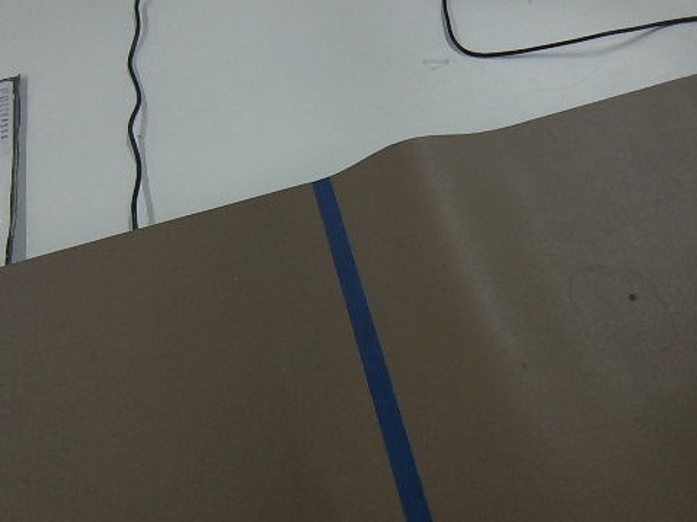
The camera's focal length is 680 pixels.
Question: What depth would a depth sensor at the camera report for pixel column 397, row 519? Tell me briefly.
Answer: Its depth is about 0.266 meters.

Question: Could you estimate how much farther pixel column 672, row 12 is from the camera than pixel column 243, row 339? Tell me briefly.
Answer: Approximately 0.226 meters.

Question: So is pixel column 122, row 95 further from the camera than 1 meter, would you say? (Y/N)
Answer: N.

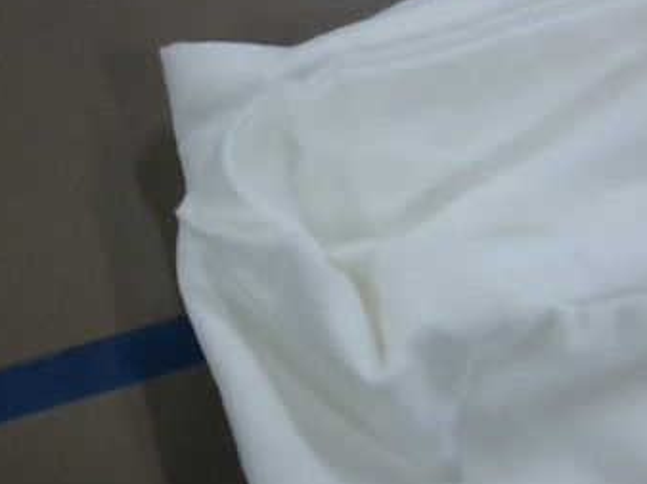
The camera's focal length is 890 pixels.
Question: What depth would a depth sensor at the camera report for pixel column 67, row 14? Tell me briefly.
Answer: Its depth is about 0.182 meters.

Question: So is pixel column 556, row 444 further from the camera than 0.3 meters, would you say? (Y/N)
Answer: N.

